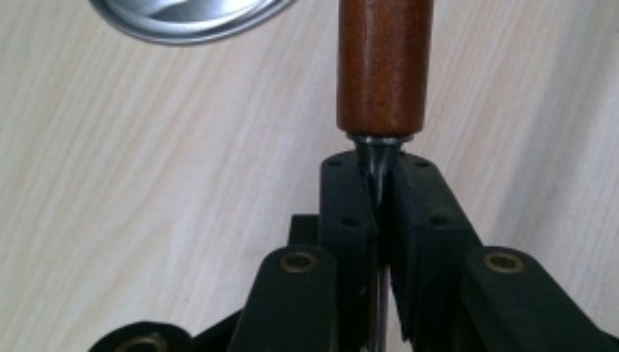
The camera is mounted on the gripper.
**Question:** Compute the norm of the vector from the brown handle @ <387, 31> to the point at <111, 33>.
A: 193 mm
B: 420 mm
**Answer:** A

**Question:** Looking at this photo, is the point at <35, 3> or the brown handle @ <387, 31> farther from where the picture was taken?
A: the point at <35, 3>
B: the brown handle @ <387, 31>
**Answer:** A

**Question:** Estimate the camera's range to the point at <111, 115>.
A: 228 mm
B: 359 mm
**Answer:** A

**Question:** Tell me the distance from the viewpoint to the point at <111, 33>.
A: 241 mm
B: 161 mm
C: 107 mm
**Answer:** A

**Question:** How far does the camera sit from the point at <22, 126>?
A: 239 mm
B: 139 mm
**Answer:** A

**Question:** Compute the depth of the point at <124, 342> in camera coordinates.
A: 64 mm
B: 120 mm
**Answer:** A

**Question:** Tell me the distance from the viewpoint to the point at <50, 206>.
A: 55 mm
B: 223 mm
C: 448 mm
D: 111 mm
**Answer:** B

